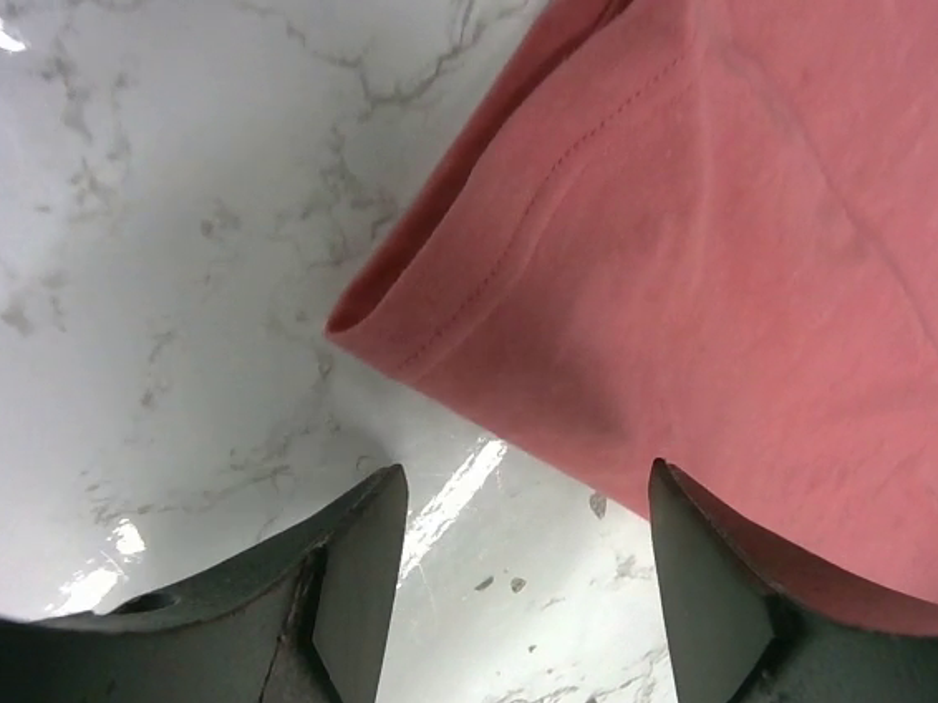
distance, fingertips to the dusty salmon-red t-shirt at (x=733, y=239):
9.3 cm
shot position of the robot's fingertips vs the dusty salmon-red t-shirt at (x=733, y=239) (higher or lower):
lower
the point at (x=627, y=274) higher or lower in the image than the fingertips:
higher
